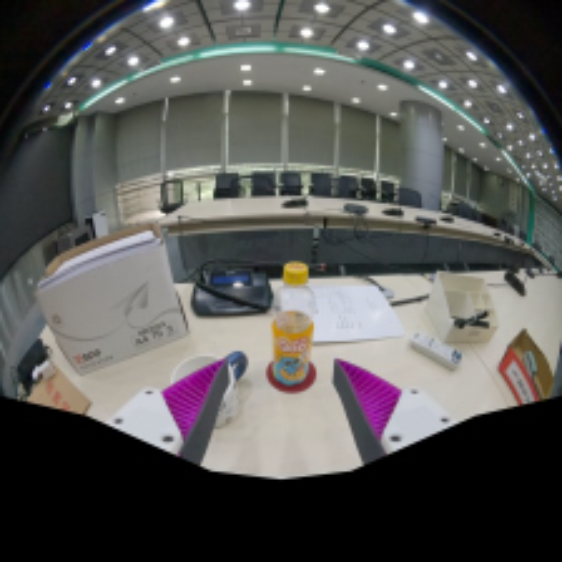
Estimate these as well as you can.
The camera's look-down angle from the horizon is 29 deg.
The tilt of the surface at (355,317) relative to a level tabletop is 3 deg.
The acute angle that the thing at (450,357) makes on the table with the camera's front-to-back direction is 41 deg.
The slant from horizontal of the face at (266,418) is 0 deg.
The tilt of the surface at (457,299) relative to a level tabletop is 85 deg.
